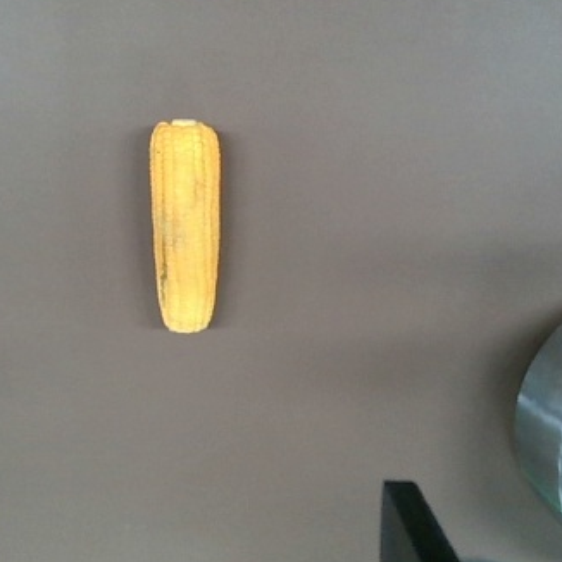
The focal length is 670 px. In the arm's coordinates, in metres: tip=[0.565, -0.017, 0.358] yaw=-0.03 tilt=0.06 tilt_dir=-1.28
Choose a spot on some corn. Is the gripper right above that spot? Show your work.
Corn: at (183, 145)
Going straight down, the gripper lands at: (206, 258)
Error right in the image ≈ -0.014 m
Error up in the image ≈ 0.080 m
Image right, in the arm's axes = (cos(yaw), sin(yaw)) = (cos(-0.03), sin(-0.03)) = (1.000, -0.030)
Image up, in the arm's axes = (-sin(yaw), cos(yaw)) = (0.030, 1.000)
Move = error right * image right + error up * image up = -0.014 * (1.000, -0.030) + 0.080 * (0.030, 1.000) = (-0.012, 0.080) m
Target = tip + move = (0.565, -0.017) + (-0.012, 0.080) = (0.553, 0.063) m
Distance to move = sqrt((-0.012)^2 + 0.080^2) = 0.081 m
Lined up (within 0.02 m)? 0.081 >= 0.02, so no
